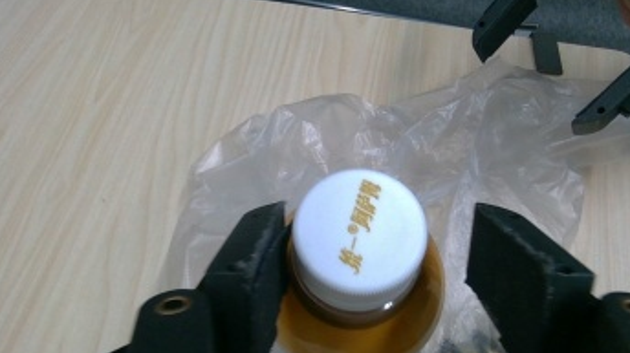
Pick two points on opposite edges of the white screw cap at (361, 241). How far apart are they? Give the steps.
Actual span: about 2.4 cm
Opposite edges: (293, 241), (425, 241)
Apparent span = 425 - 293 = 132 px
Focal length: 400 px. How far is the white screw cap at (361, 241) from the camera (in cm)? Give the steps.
Distance from the camera = focal length * actual span / apparent span = 400 * 2.4 / 132 = 7.3 cm
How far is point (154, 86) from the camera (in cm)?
30.9
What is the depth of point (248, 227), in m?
0.085
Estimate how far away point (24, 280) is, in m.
0.246
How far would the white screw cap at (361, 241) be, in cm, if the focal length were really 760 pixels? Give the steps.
Distance from the camera = focal length * actual span / apparent span = 760 * 2.4 / 132 = 13.8 cm
